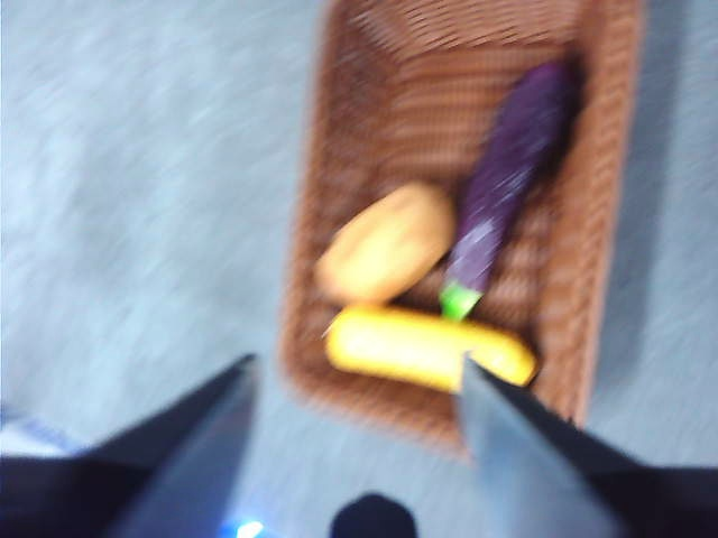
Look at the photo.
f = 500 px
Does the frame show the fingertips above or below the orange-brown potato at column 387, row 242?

below

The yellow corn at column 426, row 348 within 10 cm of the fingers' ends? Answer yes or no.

no

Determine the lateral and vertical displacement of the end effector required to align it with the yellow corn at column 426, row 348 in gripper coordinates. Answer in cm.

3.7 to the right, 8.7 down

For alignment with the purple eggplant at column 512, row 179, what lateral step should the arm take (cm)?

8.6 to the right

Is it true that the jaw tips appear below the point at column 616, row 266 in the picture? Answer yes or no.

yes

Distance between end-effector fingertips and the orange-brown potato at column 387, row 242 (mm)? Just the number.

178

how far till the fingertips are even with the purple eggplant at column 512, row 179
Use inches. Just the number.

7.3

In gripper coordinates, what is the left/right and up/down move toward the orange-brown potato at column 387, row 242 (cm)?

1.3 to the right, 2.4 down

